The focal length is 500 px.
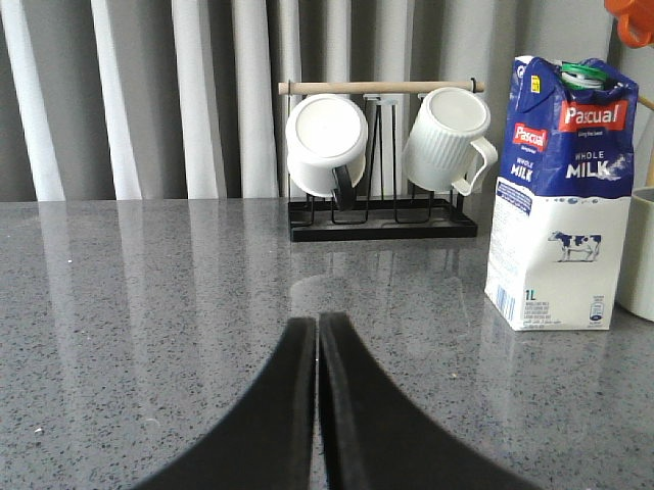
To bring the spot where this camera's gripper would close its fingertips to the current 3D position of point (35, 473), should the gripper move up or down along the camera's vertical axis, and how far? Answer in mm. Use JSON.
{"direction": "down", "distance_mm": 94}

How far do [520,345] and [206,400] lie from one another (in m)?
0.224

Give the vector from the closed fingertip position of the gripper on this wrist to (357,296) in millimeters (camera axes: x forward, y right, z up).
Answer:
(330, 27, -31)

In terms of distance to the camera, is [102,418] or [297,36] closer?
[102,418]

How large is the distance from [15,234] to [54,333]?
0.286 metres

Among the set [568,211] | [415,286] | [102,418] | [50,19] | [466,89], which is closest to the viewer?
[102,418]

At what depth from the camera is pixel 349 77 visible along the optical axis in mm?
729

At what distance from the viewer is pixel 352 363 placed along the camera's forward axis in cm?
8.9

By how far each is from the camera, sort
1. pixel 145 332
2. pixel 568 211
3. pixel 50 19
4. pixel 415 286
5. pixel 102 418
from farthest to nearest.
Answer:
pixel 50 19 → pixel 415 286 → pixel 145 332 → pixel 568 211 → pixel 102 418

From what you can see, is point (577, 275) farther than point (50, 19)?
No

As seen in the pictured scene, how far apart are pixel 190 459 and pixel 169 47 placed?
2.512 ft

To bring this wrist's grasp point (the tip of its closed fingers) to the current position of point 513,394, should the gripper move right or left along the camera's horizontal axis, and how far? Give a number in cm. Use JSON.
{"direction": "right", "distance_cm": 11.7}

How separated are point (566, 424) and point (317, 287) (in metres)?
0.234

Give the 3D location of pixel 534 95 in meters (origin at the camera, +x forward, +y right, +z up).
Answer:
(0.363, 0.148, 0.092)

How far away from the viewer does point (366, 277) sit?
0.486 metres

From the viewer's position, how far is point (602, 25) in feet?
2.364

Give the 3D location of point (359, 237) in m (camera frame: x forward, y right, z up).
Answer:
(0.588, 0.038, -0.015)

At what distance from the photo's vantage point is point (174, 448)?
0.274m

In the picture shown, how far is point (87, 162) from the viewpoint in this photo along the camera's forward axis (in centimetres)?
77.1

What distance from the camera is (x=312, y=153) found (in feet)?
1.675

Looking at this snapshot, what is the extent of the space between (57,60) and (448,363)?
668 millimetres

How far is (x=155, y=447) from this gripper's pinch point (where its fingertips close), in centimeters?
20.3

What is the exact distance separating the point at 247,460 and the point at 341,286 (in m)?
0.406

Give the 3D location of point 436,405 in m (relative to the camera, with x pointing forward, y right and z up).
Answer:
(0.307, 0.066, -0.110)

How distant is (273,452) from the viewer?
2.51 inches

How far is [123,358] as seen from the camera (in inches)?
13.99
